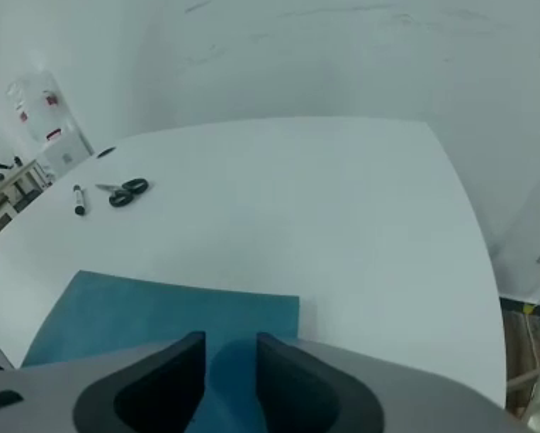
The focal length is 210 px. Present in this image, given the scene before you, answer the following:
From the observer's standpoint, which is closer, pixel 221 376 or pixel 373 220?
pixel 221 376

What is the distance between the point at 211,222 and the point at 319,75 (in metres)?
0.507

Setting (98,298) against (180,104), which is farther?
(180,104)

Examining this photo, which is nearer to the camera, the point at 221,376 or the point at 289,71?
the point at 221,376

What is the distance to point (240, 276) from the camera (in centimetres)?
15.6

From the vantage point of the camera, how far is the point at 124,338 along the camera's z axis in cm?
11.3

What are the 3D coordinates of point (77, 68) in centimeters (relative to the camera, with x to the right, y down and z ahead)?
(-93.1, -78.2, 69.3)

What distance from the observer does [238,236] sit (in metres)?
0.187

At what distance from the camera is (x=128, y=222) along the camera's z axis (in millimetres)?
229

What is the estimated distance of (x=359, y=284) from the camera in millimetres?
140

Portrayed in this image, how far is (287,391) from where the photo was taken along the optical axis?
0.245 feet

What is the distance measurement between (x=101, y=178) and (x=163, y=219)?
29.2cm

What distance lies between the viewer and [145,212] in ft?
0.787

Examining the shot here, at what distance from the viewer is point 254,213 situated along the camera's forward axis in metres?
0.207

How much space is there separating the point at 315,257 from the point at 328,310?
0.042m

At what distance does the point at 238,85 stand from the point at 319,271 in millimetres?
625

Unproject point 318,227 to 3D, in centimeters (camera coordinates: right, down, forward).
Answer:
(4.1, 0.9, 18.3)

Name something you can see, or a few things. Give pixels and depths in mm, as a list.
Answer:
- sheet [170, 317]: 122 mm
